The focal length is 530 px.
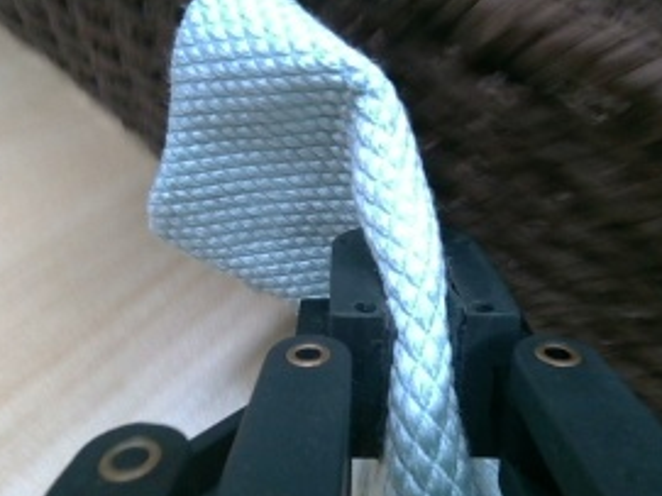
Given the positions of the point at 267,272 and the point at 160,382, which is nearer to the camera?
the point at 267,272

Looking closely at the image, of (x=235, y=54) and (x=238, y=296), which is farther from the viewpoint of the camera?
(x=238, y=296)

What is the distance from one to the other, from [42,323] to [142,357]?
0.036 meters

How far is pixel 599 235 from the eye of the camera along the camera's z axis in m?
0.109

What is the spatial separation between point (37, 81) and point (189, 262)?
11.6 cm

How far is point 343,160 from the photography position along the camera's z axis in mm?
105

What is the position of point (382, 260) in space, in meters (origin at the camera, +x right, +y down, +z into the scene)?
(0.008, 0.002, 0.086)

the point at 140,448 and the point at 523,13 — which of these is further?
the point at 523,13

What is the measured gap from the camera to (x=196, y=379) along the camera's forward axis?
16.8 cm

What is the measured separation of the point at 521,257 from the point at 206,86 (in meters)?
0.082

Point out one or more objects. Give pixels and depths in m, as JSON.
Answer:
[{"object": "basket wall", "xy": [621, 194], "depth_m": 0.099}, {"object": "cloth", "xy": [279, 169], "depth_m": 0.110}]

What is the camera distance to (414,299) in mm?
82

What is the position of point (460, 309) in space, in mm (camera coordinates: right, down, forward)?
(20, 9, 80)

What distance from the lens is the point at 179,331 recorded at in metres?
0.176

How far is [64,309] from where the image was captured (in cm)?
17.8

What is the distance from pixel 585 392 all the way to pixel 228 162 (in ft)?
0.258

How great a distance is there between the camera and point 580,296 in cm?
12.4

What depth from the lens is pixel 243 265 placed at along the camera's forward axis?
0.132 meters
